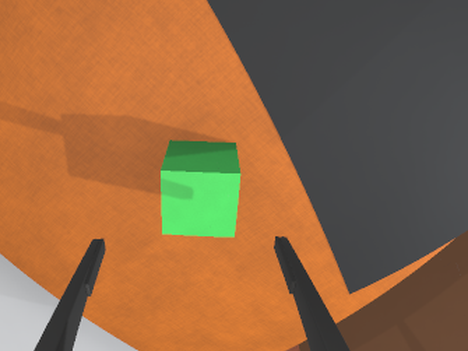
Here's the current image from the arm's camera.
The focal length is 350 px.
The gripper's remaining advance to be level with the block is 3.3 cm.
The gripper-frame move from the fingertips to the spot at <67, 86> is 8.6 cm left, 7.0 cm up and 8.3 cm forward.
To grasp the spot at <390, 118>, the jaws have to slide right.
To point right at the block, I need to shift 0.7 cm right and 1.7 cm up.
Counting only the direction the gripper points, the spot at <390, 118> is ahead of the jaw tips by 6.7 cm.
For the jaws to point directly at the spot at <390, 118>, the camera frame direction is up.
